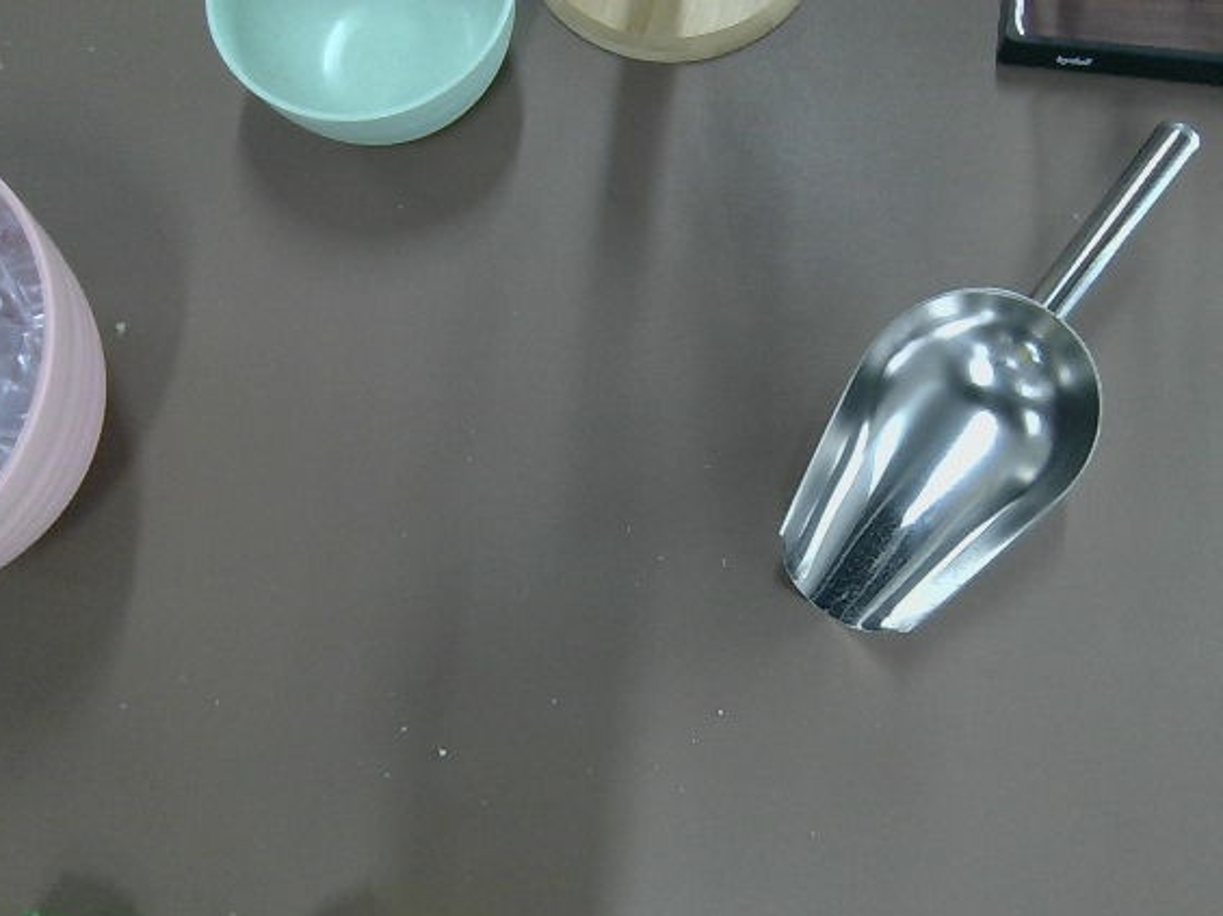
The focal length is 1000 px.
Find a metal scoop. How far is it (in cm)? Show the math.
Location: (960, 432)
Edge pixels: (935, 299), (1090, 454)
Span in the image = √((1090 - 935)² + (454 - 299)²) = 219 px
Physical span ≈ 8.6 cm
Distance = focal length · physical span / span in the image = 1000 · 8.6 / 219 = 39.3 cm
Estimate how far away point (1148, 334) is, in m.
0.439
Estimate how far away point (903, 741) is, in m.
0.412
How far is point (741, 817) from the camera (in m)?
0.409
